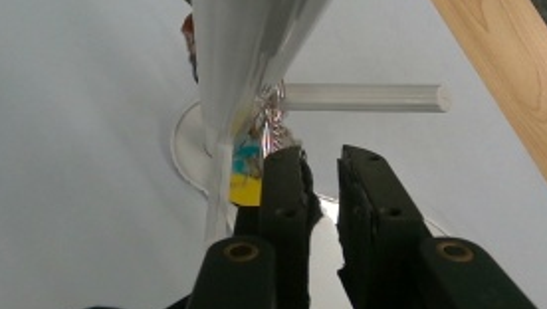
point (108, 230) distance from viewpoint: 25.0 centimeters
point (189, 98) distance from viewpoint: 26.2 centimeters
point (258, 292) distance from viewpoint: 6.2 centimeters
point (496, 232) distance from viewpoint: 28.0 centimeters
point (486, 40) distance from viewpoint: 31.2 centimeters
